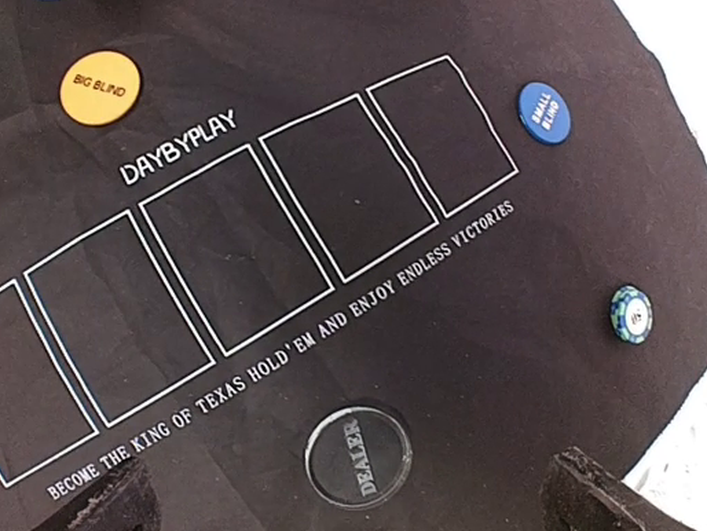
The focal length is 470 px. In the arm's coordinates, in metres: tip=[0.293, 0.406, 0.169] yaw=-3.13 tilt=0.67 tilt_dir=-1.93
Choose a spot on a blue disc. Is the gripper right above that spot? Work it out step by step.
Blue disc: pixel (545, 117)
Where the gripper would land: (272, 394)
Offset right in the image ≈ 0.198 m
Offset up in the image ≈ 0.182 m
Image right, in the arm's axes = (cos(yaw), sin(yaw)) = (cos(-3.13), sin(-3.13)) = (-1.000, -0.012)
Image up, in the arm's axes = (-sin(yaw), cos(yaw)) = (0.012, -1.000)
Move = offset right × image right + offset up × image up = 0.198 × (-1.000, -0.012) + 0.182 × (0.012, -1.000) = (-0.196, -0.184) m
New position = tip + move = (0.293, 0.406) + (-0.196, -0.184) = (0.097, 0.222) m
Distance to move = √((-0.196)² + (-0.184)²) = 0.269 m
Lined up (within 0.02 m)? 0.269 ≥ 0.02, so no
